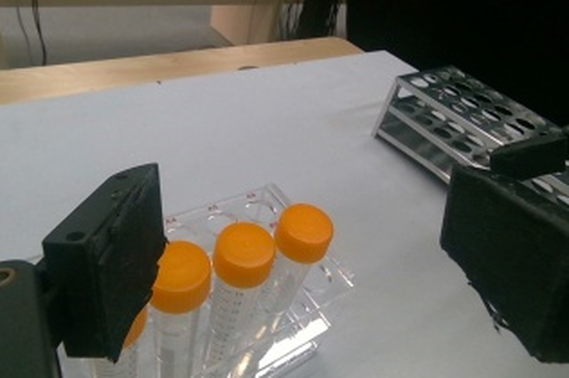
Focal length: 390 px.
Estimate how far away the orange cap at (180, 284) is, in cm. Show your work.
Actual size ≈ 2.1 cm
Edge pixels: (180, 242), (180, 312)
Size in the image = 312 - 242 = 70 px
Depth = focal length * actual size / size in the image = 390 * 2.1 / 70 = 11.7 cm
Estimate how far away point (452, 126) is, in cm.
39.4
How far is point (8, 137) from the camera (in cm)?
32.2
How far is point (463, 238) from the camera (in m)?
0.092
